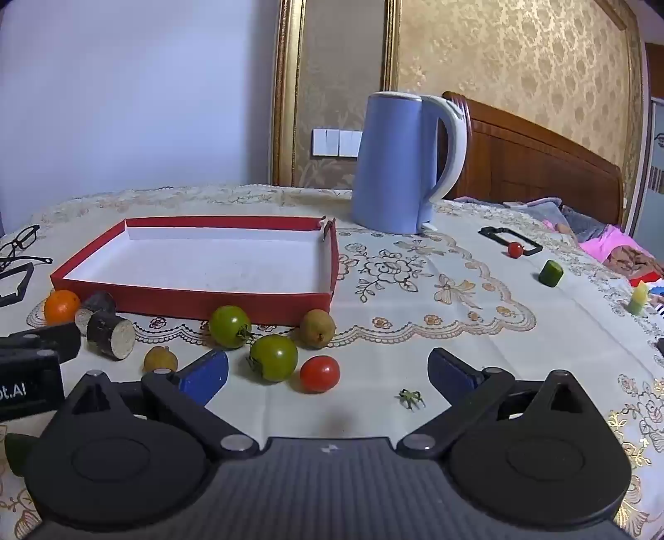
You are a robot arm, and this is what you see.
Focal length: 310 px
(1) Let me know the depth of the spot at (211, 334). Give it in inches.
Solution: In camera coordinates, the spot at (211, 334) has a depth of 9 inches.
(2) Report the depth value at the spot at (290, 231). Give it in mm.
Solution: The distance between the lens and the spot at (290, 231) is 413 millimetres.
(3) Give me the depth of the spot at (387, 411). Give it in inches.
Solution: The camera sees the spot at (387, 411) at a depth of 8 inches.
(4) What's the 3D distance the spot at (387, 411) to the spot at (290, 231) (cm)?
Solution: Between the spot at (387, 411) and the spot at (290, 231), the distance is 28 centimetres.
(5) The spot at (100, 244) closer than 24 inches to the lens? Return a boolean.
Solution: True
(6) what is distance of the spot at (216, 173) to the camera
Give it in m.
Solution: In this image, the depth of the spot at (216, 173) is roughly 0.96 metres.
